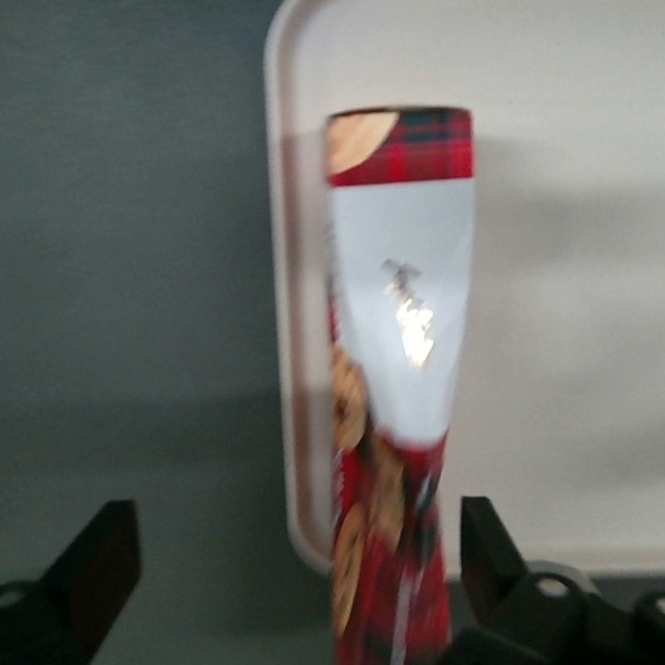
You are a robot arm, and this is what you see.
what's the side-to-side gap from the fingers to the tray seen at (634, 411)
A rough figure will do.
right by 6 inches

Along the gripper's forward direction, how far do the fingertips have left to the tray seen at (634, 411)? A rough figure will do.
4 inches

